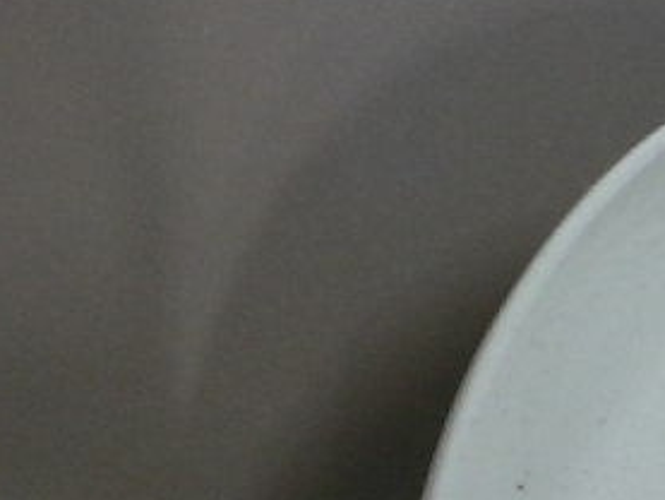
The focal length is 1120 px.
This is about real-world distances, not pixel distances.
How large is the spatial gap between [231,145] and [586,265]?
6.2 cm

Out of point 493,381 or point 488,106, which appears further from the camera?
point 488,106

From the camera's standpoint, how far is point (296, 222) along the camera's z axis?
19.4 centimetres

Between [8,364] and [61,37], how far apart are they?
0.053 metres

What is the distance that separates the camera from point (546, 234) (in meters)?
0.211

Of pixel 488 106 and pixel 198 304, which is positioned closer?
pixel 198 304

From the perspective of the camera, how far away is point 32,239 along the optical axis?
0.583 ft

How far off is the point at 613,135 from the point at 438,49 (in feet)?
0.133

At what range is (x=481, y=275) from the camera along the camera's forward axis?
206 millimetres

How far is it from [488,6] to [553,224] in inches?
1.71

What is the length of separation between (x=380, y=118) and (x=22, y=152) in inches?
2.49

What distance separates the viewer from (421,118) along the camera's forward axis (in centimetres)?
20.4

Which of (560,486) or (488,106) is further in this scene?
(488,106)

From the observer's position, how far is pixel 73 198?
0.592 ft

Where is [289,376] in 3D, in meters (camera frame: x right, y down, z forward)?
(-0.007, 0.021, 0.191)

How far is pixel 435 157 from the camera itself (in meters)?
0.204

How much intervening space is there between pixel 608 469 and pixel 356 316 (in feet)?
0.160

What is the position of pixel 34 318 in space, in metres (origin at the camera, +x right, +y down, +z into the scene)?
(-0.047, 0.011, 0.177)

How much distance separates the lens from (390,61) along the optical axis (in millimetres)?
203

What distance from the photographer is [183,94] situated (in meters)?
0.188

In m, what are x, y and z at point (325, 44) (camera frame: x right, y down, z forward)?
(-0.001, -0.037, 0.198)
